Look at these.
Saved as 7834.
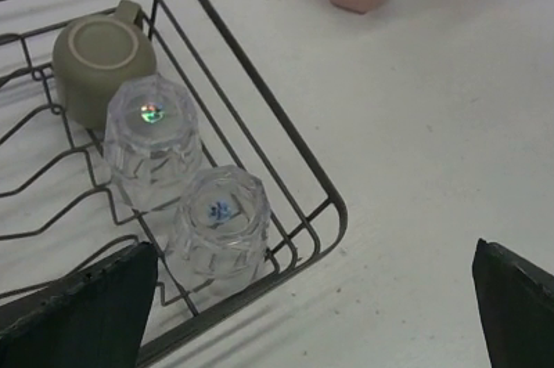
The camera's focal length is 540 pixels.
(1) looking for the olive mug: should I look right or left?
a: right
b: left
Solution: b: left
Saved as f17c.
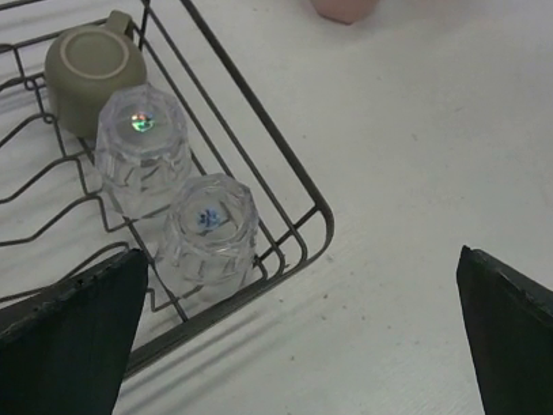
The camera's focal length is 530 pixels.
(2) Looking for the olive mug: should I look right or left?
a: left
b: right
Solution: a: left
